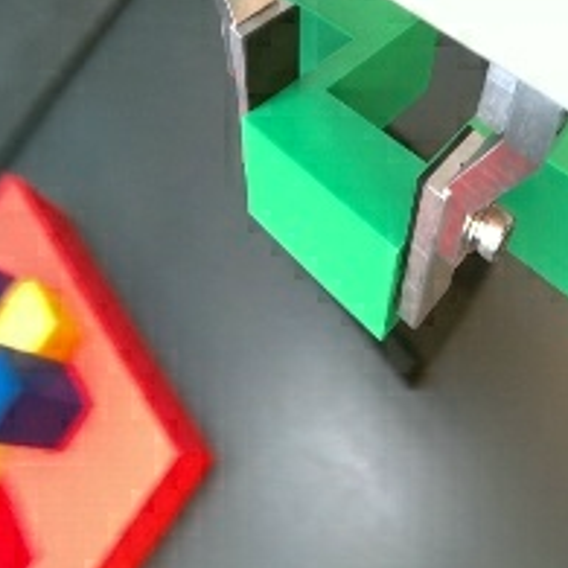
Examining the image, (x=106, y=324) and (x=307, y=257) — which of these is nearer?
(x=307, y=257)

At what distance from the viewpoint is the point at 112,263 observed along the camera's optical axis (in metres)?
0.392

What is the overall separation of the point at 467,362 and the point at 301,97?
0.613 ft

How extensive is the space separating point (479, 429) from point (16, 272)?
337mm

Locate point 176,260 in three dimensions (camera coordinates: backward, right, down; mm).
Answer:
(-372, -86, -14)

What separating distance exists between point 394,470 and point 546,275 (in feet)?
0.510

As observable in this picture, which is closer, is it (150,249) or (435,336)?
(435,336)

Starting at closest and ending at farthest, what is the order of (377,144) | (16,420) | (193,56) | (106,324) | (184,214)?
(377,144), (16,420), (106,324), (184,214), (193,56)

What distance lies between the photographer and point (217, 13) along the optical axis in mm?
423

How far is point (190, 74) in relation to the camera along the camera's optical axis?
0.415 meters

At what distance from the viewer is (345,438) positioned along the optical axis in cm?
29.7

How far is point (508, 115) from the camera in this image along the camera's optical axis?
3.81 inches

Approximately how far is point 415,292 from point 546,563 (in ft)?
0.655

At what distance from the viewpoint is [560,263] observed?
153 millimetres

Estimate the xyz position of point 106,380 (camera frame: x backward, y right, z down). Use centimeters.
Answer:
(-30.1, -11.5, 4.7)

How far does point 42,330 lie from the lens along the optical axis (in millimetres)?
292

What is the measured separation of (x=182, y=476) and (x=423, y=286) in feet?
0.719

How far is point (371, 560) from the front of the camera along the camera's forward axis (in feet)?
0.900

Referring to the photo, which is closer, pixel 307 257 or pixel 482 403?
pixel 307 257

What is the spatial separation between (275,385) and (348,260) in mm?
191

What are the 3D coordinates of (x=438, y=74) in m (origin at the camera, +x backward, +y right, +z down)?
(-0.338, 0.116, -0.118)

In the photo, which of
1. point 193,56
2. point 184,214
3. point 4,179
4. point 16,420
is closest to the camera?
point 16,420

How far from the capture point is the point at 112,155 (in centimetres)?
42.1
